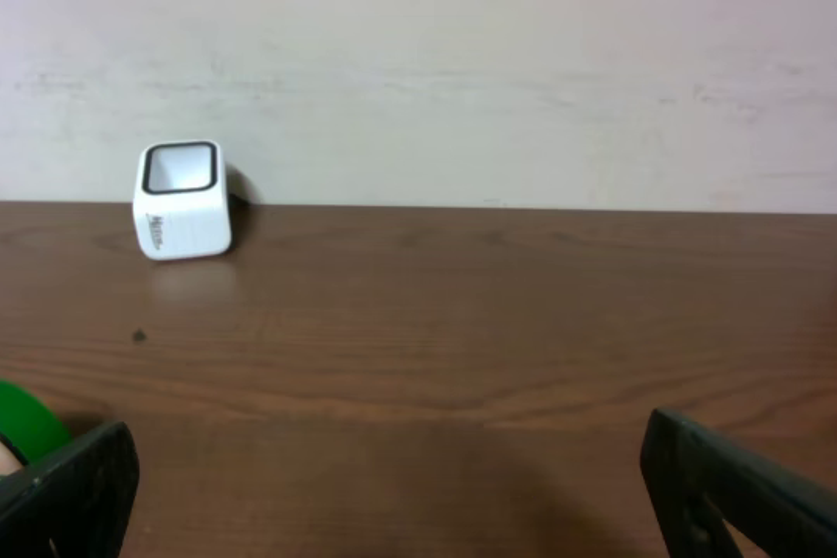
After mirroring the image left-to-right, which would appear higher, the white barcode scanner at (179, 196) or the green cap at (0, 403)?
[1] the green cap [2] the white barcode scanner
2
Someone sees this photo reflected in a mirror. Which half, right or left, should they look at to find the green cap at (0, 403)?
[1] left [2] right
2
Which gripper side, right or left, should face away from the white barcode scanner at (179, 196) for a sideways push, as the camera sees it?
[1] left [2] right
2
If the white barcode scanner at (179, 196) were perfectly sharp in this shot, would any blur on the green cap at (0, 403) come from it being behind the focus or in front of the focus?
[1] in front of the focus [2] behind the focus
1
